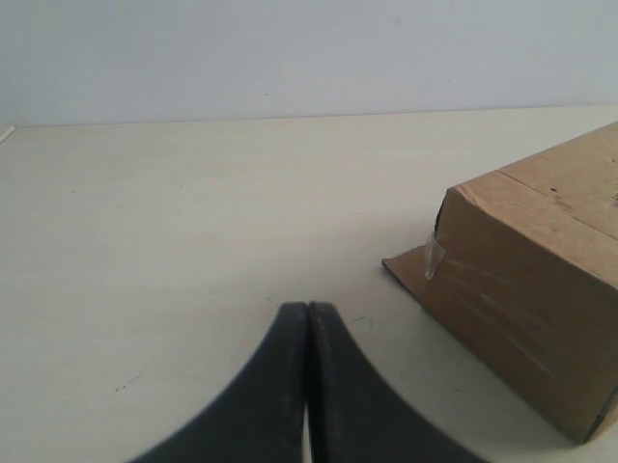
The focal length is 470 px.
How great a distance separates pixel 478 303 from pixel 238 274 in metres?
0.186

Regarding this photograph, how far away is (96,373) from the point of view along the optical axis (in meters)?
0.309

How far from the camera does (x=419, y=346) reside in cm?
32.6

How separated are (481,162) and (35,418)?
0.482m

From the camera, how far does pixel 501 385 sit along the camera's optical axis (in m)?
0.301

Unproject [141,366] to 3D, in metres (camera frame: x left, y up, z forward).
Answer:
(0.108, -0.102, 0.314)

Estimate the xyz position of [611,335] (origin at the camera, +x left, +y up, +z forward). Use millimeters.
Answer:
(-147, -61, 232)

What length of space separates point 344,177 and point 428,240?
204 mm

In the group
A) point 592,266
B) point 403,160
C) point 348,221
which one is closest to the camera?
point 592,266

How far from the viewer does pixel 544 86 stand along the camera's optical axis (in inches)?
26.40

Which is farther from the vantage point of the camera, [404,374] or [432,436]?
[404,374]

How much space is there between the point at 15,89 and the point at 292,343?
0.636 m

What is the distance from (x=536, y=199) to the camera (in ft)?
0.956

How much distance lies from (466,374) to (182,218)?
284 millimetres

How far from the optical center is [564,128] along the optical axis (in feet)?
2.041

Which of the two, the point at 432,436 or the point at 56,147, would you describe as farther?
the point at 56,147

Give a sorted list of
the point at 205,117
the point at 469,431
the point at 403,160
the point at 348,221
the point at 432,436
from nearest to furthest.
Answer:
the point at 432,436 < the point at 469,431 < the point at 348,221 < the point at 403,160 < the point at 205,117

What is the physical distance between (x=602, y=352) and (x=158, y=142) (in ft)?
1.666

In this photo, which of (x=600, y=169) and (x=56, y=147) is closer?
(x=600, y=169)

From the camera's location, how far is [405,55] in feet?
2.032

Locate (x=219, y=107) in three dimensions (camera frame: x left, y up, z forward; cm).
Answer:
(11.7, 13.7, 63.5)

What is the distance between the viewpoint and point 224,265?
1.303ft

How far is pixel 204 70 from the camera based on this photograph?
0.602 meters
